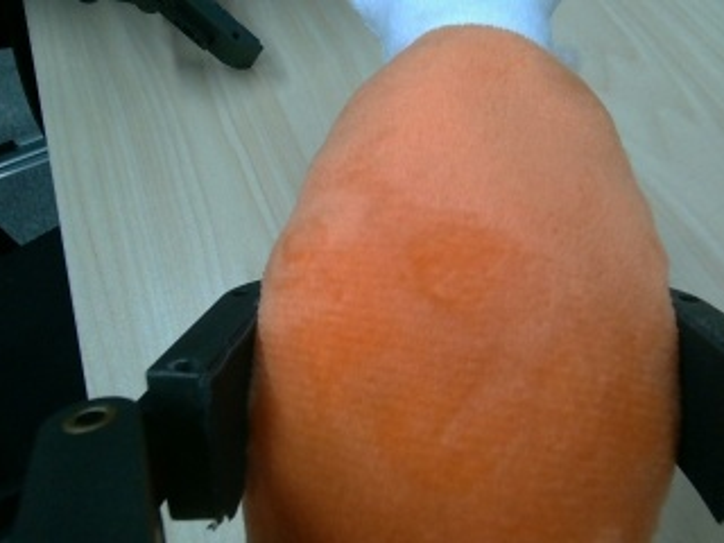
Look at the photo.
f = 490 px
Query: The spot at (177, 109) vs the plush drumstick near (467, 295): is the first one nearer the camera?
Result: no
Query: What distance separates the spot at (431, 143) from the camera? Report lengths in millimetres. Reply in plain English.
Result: The distance from the camera to the spot at (431, 143) is 67 millimetres.
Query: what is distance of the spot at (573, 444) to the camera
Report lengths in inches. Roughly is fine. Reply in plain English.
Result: In this image, the depth of the spot at (573, 444) is roughly 2 inches.
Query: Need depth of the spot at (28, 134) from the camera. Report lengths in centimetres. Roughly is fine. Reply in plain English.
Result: In camera coordinates, the spot at (28, 134) has a depth of 124 centimetres.
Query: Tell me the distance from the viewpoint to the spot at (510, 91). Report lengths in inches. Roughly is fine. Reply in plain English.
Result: The spot at (510, 91) is at a depth of 3 inches.
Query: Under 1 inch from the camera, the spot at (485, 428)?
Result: no
